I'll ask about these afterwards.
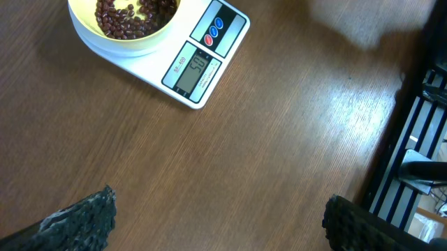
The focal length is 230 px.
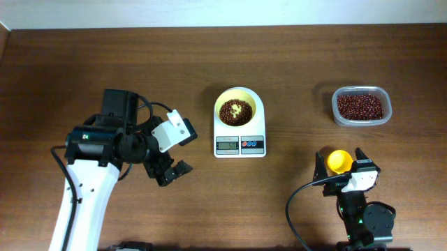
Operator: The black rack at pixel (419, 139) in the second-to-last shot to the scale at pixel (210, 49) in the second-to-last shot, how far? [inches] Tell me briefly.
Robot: 13.0 in
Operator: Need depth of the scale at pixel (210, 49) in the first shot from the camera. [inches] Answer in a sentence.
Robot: I'd estimate 12.0 in.
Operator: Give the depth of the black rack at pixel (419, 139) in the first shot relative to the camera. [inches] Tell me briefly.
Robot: 13.0 in, roughly.
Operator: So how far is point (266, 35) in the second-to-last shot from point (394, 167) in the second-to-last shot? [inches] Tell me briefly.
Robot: Approximately 10.3 in.
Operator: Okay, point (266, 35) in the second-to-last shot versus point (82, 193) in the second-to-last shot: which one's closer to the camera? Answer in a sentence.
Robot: Point (82, 193) in the second-to-last shot is nearer the lens.
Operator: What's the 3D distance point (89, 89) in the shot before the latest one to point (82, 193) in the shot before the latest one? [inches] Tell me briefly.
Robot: Somewhere around 5.4 in.
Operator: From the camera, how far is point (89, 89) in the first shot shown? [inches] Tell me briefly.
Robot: 11.9 in, roughly.
